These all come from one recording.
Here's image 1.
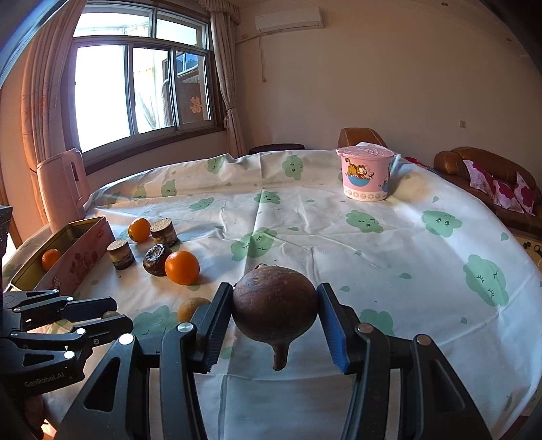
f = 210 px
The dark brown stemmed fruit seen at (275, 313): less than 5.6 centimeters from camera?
Nope
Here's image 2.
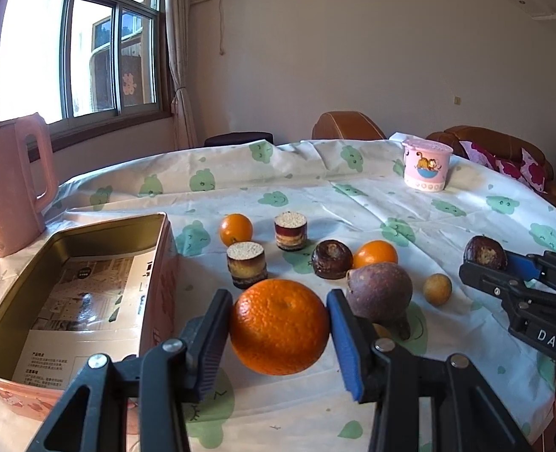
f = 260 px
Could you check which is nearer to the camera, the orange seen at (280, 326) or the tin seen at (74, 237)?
The orange
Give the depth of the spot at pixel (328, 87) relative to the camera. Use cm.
Approximately 221.7 centimeters
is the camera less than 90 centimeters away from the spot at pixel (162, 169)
Yep
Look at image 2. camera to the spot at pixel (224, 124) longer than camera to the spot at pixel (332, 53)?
Yep
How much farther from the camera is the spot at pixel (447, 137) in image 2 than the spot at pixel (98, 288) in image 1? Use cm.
184.4 centimeters
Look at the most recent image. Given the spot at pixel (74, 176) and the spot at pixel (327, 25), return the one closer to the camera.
The spot at pixel (74, 176)
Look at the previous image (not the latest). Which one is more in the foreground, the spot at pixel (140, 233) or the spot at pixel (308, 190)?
The spot at pixel (140, 233)
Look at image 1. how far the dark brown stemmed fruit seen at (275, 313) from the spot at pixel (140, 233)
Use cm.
Approximately 26.2 centimeters
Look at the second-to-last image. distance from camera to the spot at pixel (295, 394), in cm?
Approximately 9.6 centimeters
